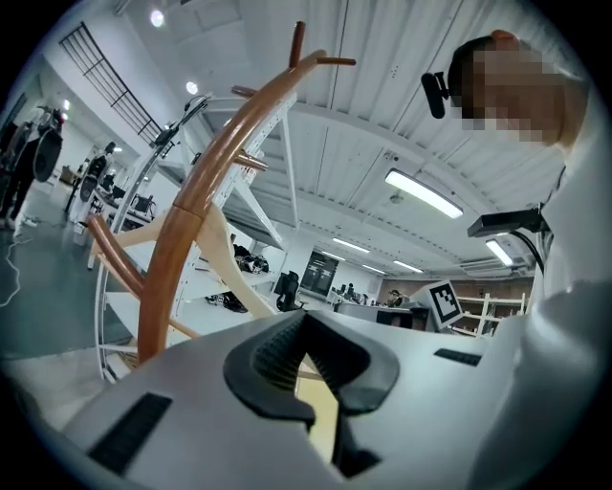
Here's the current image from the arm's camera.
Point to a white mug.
no white mug visible
